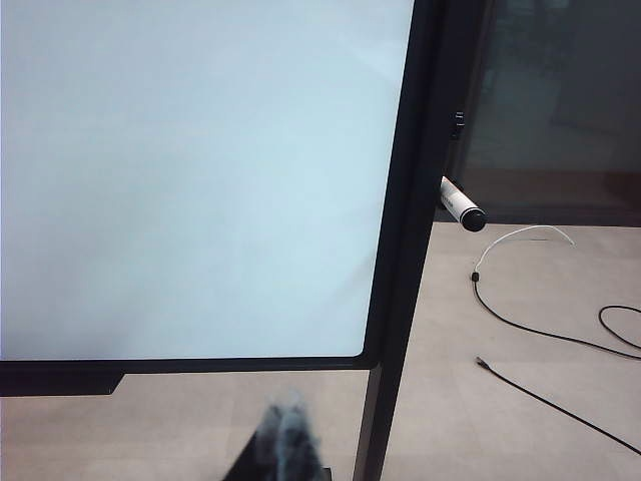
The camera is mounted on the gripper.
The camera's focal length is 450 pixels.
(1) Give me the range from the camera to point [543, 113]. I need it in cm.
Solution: The depth is 191.3 centimetres.
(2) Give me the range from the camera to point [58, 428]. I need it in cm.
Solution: The depth is 108.0 centimetres.
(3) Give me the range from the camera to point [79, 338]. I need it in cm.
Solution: The depth is 38.7 centimetres.
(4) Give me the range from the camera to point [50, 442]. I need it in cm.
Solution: The depth is 104.6 centimetres.
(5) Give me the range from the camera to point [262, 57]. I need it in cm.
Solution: The depth is 28.9 centimetres.
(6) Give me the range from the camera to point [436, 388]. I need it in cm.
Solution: The depth is 125.3 centimetres.
